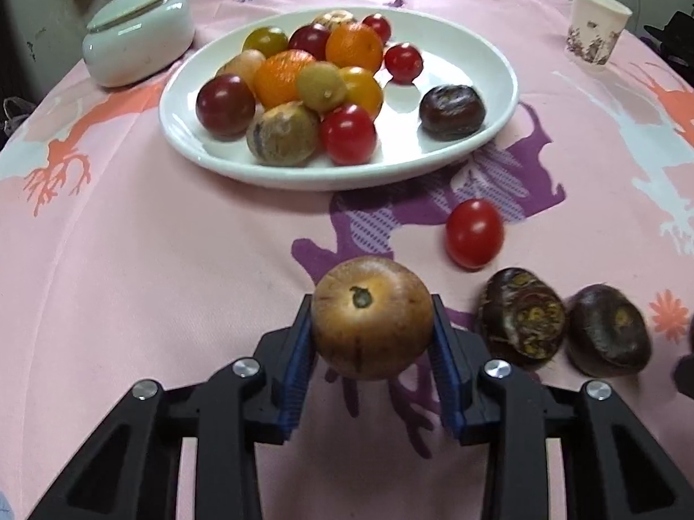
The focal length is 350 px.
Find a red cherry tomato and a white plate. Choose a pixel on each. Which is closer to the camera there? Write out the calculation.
Red cherry tomato: pixel (475, 233), depth ≈ 14.4 cm
White plate: pixel (483, 139), depth ≈ 16.5 cm
Compare the depths: 14.4 < 16.5
Closer to the camera: red cherry tomato
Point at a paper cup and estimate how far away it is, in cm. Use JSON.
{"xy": [596, 27], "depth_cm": 26.4}
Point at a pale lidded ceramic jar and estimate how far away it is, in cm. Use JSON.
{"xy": [137, 35], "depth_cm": 25.0}
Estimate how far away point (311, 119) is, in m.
0.173
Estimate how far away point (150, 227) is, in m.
0.168
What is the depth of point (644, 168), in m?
0.205
